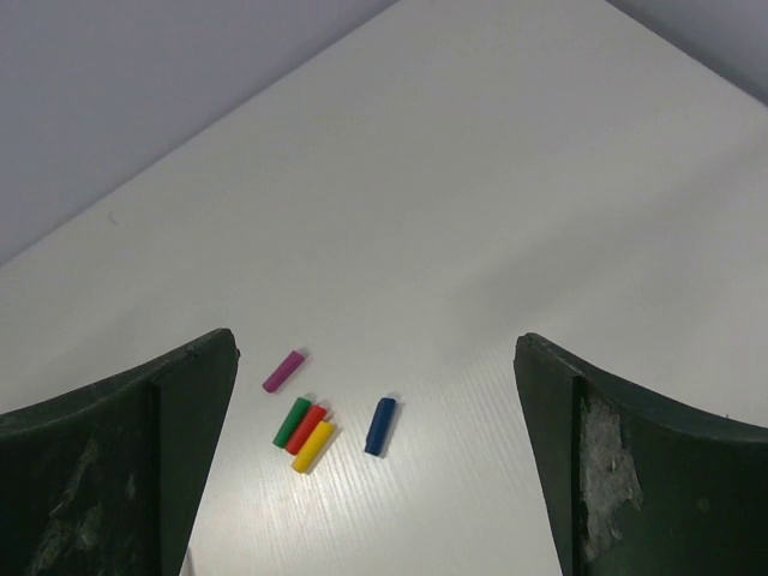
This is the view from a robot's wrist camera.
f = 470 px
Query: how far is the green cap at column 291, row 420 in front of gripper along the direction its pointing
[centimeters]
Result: Around 7.0cm.
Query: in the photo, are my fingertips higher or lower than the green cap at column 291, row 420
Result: Higher.
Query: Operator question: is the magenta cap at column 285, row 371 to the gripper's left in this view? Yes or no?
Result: Yes.
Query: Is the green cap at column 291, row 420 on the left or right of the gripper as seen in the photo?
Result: Left.
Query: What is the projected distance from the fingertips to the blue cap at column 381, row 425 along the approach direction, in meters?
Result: Around 0.055m.
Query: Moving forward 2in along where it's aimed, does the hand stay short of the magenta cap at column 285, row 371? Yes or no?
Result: Yes.
